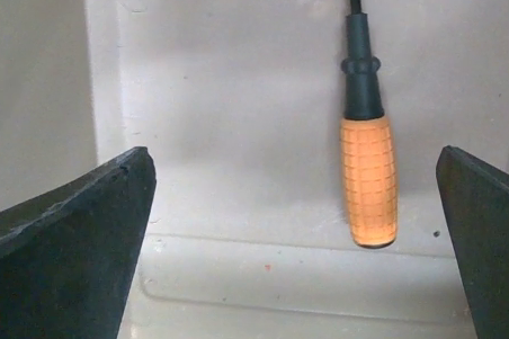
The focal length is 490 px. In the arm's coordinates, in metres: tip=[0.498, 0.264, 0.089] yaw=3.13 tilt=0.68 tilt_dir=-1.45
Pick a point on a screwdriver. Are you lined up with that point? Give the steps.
Screwdriver: at (368, 163)
Going straight down, the gripper lands at: (313, 109)
Error right in the picture: about 0.023 m
Error up in the picture: about -0.018 m
Picture right, in the arm's axes = (cos(yaw), sin(yaw)) = (cos(3.13), sin(3.13)) = (-1.000, 0.012)
Picture up, in the arm's axes = (-sin(yaw), cos(yaw)) = (-0.012, -1.000)
Move = error right * picture right + error up * picture up = 0.023 * (-1.000, 0.012) + (-0.018) * (-0.012, -1.000) = (-0.023, 0.018) m
Goal = tip + move = (0.498, 0.264) + (-0.023, 0.018) = (0.475, 0.282) m
Length of the move = sqrt((-0.023)^2 + 0.018^2) = 0.029 m
Lined up (within 0.02 m)? 0.029 >= 0.02, so no
